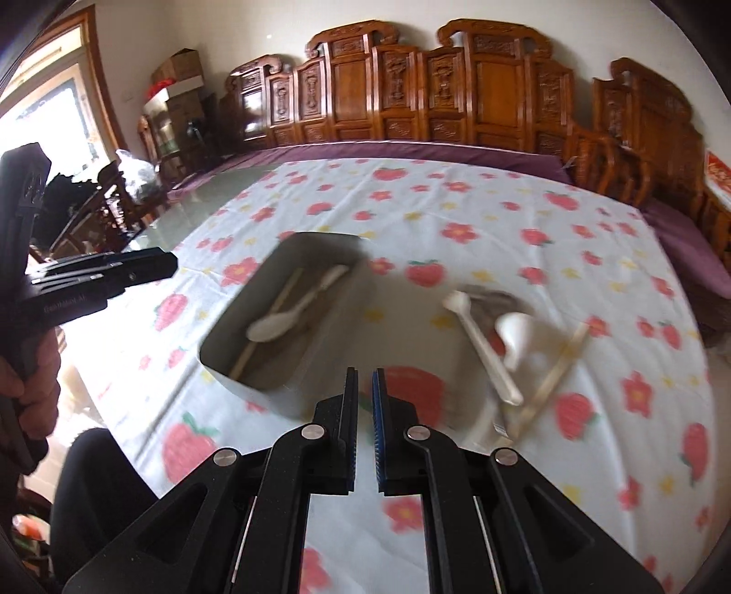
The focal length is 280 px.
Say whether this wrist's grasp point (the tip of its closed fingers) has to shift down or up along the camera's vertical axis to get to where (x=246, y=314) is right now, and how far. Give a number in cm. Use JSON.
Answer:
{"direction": "up", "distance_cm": 3.0}

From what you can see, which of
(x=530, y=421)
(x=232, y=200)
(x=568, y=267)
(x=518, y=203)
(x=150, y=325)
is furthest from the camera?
(x=232, y=200)

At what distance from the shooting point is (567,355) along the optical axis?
9.22 inches

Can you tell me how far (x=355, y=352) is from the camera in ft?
0.921

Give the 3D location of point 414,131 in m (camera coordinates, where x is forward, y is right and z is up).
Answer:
(1.107, 0.233, 0.822)

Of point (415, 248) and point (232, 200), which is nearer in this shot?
point (415, 248)

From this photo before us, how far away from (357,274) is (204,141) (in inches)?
73.17

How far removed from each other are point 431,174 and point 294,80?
1.275m

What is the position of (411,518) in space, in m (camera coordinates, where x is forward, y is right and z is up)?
(0.168, 0.036, -0.160)

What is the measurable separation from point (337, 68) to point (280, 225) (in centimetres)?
120.0

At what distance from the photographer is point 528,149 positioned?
917mm

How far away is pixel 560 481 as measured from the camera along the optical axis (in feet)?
0.519

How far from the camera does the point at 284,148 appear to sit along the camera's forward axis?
4.497 feet

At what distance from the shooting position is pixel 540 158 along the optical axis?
2.835ft

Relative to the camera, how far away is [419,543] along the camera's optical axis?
0.153 m

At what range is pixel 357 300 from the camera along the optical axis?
0.296m

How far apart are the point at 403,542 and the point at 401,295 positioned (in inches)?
10.02

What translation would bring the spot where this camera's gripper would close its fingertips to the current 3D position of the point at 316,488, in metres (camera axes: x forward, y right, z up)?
(-0.064, -0.014, -0.013)

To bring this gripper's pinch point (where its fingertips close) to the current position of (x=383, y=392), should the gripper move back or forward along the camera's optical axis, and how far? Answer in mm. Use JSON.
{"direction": "back", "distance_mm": 27}

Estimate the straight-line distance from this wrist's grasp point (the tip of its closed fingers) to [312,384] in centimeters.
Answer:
11.3

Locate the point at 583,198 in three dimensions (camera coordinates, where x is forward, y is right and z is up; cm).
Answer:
(44.5, 48.3, 24.4)

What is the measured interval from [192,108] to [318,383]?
7.052 feet

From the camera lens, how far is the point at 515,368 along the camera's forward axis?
0.239 metres

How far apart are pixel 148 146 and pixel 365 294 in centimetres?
210.4

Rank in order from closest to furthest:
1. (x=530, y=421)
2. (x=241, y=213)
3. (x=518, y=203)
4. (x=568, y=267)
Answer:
(x=530, y=421), (x=568, y=267), (x=518, y=203), (x=241, y=213)

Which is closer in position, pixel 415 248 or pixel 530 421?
pixel 530 421
